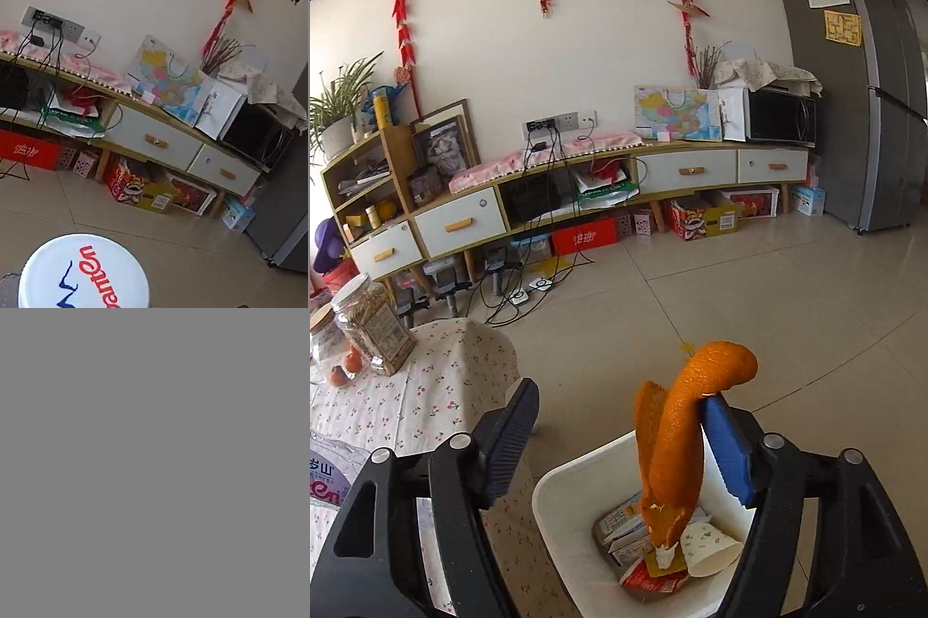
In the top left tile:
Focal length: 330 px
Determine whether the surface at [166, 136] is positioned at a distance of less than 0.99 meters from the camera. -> no
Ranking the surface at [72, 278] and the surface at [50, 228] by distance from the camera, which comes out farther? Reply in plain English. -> As for the surface at [72, 278] and the surface at [50, 228], the farther away is the surface at [50, 228].
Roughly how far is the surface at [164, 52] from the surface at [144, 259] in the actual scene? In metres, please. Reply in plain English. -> The distance from the surface at [164, 52] to the surface at [144, 259] is 0.97 meters.
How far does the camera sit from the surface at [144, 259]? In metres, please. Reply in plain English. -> The estimated depth of the surface at [144, 259] from the camera is 1.10 meters.
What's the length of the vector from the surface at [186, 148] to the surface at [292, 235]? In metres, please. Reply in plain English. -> Between the surface at [186, 148] and the surface at [292, 235], the distance is 0.79 meters.
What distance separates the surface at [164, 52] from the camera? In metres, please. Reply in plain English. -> In this image, the depth of the surface at [164, 52] is roughly 1.55 meters.
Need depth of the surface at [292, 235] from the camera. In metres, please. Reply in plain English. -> Looking through the camera, the surface at [292, 235] is about 1.70 meters away.
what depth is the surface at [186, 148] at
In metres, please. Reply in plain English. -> The range from the camera to the surface at [186, 148] is 1.53 meters.
